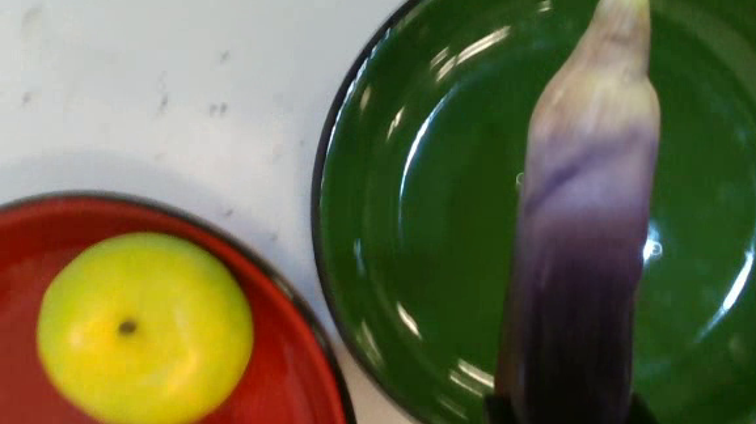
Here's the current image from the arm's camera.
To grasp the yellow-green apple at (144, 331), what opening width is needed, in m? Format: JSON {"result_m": 0.081}
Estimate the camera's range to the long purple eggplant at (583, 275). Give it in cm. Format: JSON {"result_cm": 16.2}
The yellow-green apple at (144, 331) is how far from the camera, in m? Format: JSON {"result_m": 0.309}
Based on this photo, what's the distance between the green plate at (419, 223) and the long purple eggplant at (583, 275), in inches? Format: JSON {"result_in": 7.8}
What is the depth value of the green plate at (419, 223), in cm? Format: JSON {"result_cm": 35.4}
